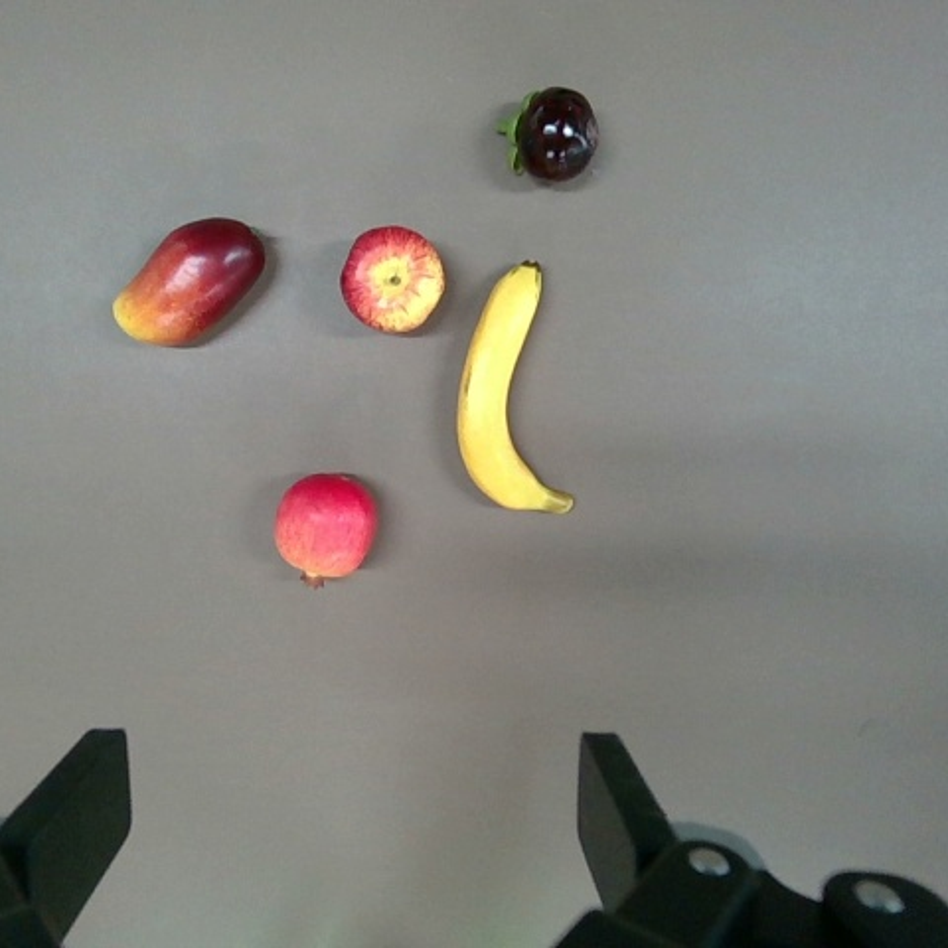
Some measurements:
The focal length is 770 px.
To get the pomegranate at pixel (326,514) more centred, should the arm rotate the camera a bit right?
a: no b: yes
a
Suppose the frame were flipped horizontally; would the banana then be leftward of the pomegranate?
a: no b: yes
b
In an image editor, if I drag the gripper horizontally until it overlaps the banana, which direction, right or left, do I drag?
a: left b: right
b
